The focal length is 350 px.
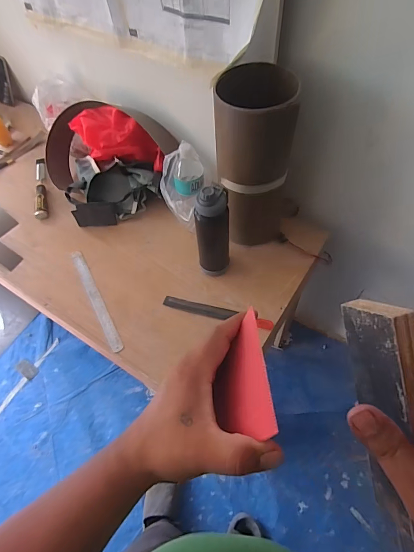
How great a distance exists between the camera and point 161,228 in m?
1.018

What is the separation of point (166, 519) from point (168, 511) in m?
0.022

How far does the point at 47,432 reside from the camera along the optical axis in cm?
131.3

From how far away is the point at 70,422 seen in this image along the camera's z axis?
4.374ft

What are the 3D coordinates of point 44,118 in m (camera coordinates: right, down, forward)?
(-0.533, -0.518, 1.148)

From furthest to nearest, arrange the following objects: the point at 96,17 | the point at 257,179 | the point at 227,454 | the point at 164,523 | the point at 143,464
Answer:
1. the point at 164,523
2. the point at 96,17
3. the point at 257,179
4. the point at 143,464
5. the point at 227,454

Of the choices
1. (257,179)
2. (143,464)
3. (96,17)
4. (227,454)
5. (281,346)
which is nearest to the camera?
(227,454)

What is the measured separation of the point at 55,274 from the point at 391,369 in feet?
2.838

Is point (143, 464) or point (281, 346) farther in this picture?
point (281, 346)

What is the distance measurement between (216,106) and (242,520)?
1196mm

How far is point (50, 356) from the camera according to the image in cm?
145.8

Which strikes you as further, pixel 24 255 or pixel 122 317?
pixel 24 255

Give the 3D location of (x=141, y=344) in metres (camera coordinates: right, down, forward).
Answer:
(-0.156, 0.163, 0.829)

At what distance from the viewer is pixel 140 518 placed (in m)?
1.124

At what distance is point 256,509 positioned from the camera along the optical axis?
1172mm

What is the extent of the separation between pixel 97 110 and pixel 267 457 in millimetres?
1039

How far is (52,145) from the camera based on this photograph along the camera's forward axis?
1.087 meters

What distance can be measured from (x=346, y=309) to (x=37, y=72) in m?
1.371

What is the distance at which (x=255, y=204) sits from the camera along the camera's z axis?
91.4 cm

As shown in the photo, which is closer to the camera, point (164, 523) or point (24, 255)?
point (24, 255)

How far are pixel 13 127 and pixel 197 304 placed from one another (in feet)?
3.317

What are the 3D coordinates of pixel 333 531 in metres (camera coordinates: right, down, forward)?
(0.411, 0.826, 1.133)

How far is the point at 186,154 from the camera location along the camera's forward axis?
32.31 inches
